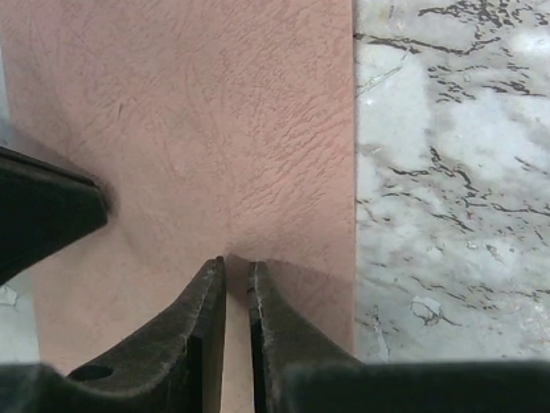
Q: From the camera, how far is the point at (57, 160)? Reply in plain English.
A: The camera is 16.1 cm from the point at (57, 160).
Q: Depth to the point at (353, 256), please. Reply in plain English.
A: 14.4 cm.
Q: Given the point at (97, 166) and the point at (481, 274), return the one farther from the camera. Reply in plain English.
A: The point at (97, 166) sits farther back.
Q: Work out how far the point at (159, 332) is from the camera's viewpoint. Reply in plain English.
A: Depth: 9.2 cm.
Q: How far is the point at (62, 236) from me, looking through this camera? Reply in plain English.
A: Estimated at 14.4 cm.
